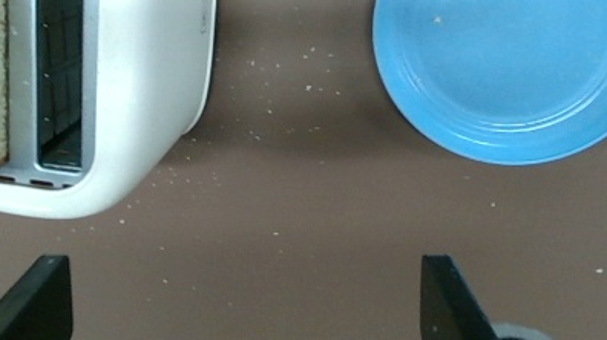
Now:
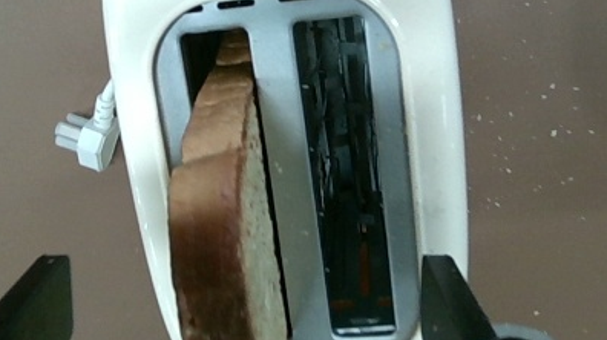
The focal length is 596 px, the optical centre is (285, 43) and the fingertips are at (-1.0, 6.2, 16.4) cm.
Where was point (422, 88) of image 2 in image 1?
out of view
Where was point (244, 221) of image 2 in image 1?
out of view
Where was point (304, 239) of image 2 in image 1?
[24, 87]
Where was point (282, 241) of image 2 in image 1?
[11, 88]
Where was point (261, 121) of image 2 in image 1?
out of view
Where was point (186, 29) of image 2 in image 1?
out of view
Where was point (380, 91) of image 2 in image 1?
out of view
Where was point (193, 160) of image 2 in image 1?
out of view
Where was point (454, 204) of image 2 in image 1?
[128, 79]
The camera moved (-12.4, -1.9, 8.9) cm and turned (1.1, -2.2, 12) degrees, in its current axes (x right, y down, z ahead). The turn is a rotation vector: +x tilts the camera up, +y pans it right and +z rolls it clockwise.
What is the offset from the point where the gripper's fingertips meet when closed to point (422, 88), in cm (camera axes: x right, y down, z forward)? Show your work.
Match in image 1: out of view, so can't triangulate
Depth by eye: about 20.6 cm
Right of the camera = (x - centre x) * depth / focal length = (422 - 285) * 20.6 / 596 = 4.7 cm
Down from the camera = (y - centre y) * depth / focal length = (88 - 43) * 20.6 / 596 = 1.6 cm
From the fingertips = (right, down, depth) - fingertips = (4.7, 1.6, 20.6) - (-1.0, 6.2, 16.4) = (5.7, -4.6, 4.2) cm
Is that point where the fingertips would close? no
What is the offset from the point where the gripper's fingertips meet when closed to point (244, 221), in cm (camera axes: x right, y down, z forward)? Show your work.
Match in image 1: out of view, so can't triangulate
Depth by eye: about 16.5 cm
Right of the camera = (x - centre x) * depth / focal length = (244 - 285) * 16.5 / 596 = -1.1 cm
Down from the camera = (y - centre y) * depth / focal length = (221 - 43) * 16.5 / 596 = 4.9 cm
From the fingertips = (right, down, depth) - fingertips = (-1.1, 4.9, 16.5) - (-1.0, 6.2, 16.4) = (-0.1, -1.3, 0.1) cm
Is that point where the fingertips would close? maybe
